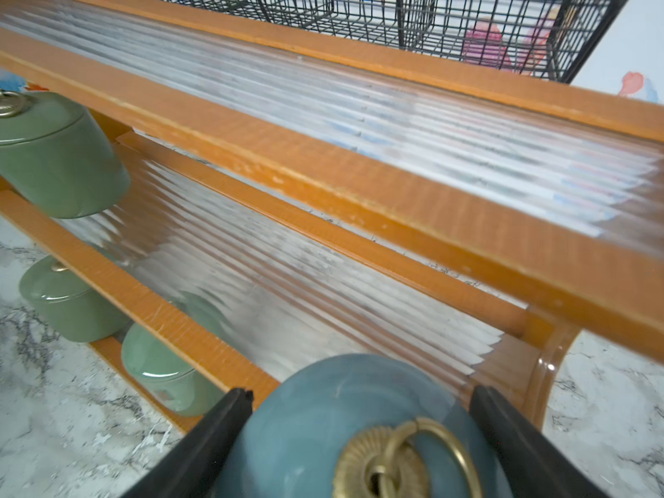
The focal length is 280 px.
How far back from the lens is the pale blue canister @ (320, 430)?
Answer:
I'd say 6.8 centimetres.
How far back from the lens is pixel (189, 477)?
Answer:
I'd say 7.0 centimetres.
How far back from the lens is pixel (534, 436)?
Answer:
I'd say 6.6 centimetres.
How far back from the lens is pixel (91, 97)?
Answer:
I'd say 11.5 centimetres.
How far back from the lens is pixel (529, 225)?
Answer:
I'd say 6.2 centimetres.
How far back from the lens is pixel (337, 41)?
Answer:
I'd say 14.6 centimetres.
